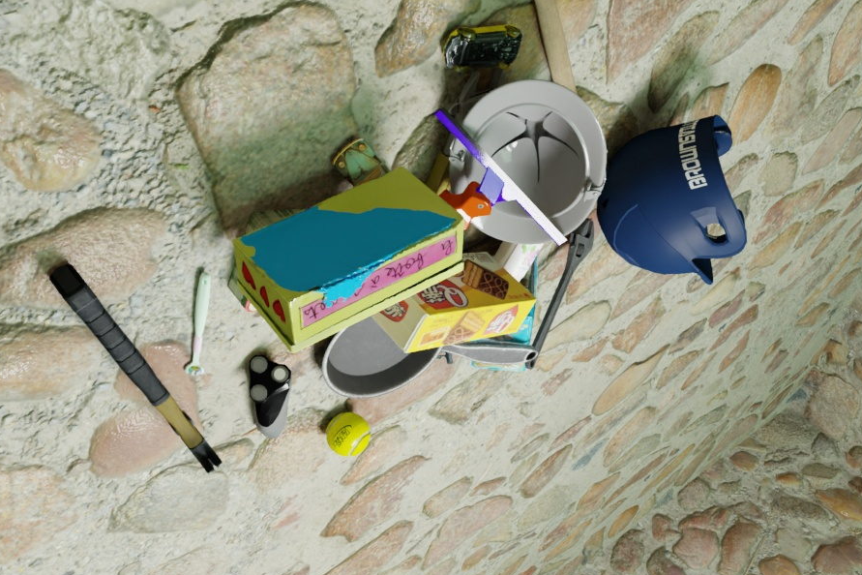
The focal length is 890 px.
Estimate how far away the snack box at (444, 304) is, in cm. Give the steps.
Edge pixels: (403, 351), (512, 277)
Real size across the line of sight ≈ 17.0 cm
Apparent size = √((512 − 403)² + (351 − 277)²) = 132 px
Depth = focal length × real size / apparent size = 890 × 17.0 / 132 = 114.6 cm
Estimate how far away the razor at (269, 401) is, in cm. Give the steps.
Edge pixels: (268, 357), (268, 438)
Real size across the line of sight ≈ 10.5 cm
Apparent size = 438 − 357 = 81 px
Depth = focal length × real size / apparent size = 890 × 10.5 / 81 = 115.4 cm
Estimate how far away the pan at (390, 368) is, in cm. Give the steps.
Edge pixels: (322, 359), (532, 353)
Real size across the line of sight ≈ 30.1 cm
Apparent size = √((532 − 322)² + (359 − 353)²) = 210 px
Depth = focal length × real size / apparent size = 890 × 30.1 / 210 = 127.6 cm
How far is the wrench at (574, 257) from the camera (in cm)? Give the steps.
Edge pixels: (585, 221), (533, 366)
Real size across the line of sight ≈ 24.7 cm
Apparent size = √((585 − 533)² + (366 − 221)²) = 154 px
Depth = focal length × real size / apparent size = 890 × 24.7 / 154 = 142.7 cm
